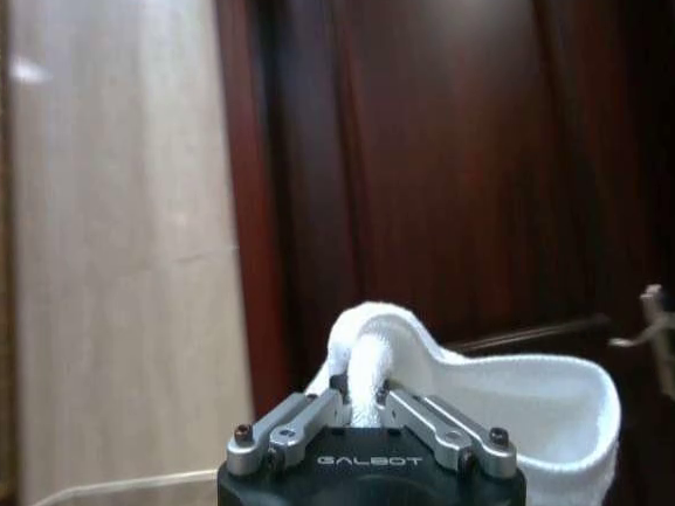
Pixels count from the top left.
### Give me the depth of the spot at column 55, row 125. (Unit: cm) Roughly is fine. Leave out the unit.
80

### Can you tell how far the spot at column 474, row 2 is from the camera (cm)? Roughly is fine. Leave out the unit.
77

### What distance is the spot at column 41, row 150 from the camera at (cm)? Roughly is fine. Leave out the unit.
80

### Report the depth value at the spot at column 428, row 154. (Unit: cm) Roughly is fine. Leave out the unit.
76

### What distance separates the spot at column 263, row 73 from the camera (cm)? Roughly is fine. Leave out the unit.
77

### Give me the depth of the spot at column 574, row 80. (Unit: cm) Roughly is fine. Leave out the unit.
72

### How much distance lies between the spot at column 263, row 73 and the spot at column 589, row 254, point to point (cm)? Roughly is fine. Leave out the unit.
66

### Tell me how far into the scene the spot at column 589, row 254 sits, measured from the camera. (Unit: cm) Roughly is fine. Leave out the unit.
69

